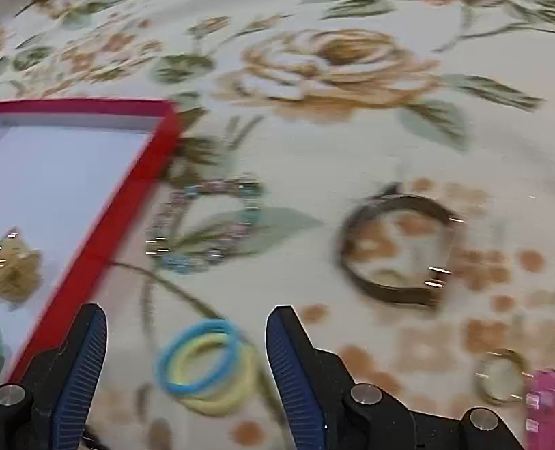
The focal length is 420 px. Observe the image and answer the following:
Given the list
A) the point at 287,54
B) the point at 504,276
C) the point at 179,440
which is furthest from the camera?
the point at 287,54

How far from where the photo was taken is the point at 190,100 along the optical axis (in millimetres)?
299

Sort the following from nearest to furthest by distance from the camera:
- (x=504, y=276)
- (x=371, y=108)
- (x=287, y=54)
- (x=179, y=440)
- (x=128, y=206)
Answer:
(x=179, y=440), (x=504, y=276), (x=128, y=206), (x=371, y=108), (x=287, y=54)

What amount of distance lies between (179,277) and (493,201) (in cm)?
17.0

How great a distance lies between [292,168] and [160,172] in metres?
0.085

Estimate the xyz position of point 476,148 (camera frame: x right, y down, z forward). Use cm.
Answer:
(11.7, -4.1, 22.0)

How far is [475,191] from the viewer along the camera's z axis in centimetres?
20.6

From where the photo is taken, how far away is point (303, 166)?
0.239 metres

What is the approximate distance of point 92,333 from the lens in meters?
0.098

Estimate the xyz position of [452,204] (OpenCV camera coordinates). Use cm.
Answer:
(9.2, -1.0, 20.5)

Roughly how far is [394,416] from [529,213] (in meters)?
0.164

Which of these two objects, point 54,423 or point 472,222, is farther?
point 472,222

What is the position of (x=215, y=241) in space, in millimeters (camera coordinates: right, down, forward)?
(-33, 9, 222)

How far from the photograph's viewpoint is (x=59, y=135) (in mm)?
301

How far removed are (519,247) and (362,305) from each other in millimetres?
85

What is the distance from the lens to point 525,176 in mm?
204

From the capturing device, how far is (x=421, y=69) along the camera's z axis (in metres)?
0.267

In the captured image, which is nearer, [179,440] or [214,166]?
[179,440]

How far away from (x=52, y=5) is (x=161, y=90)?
0.297 meters

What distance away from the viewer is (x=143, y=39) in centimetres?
37.2

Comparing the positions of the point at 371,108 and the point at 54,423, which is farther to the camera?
the point at 371,108

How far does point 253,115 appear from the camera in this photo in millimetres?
274

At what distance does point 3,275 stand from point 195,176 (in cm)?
13.2
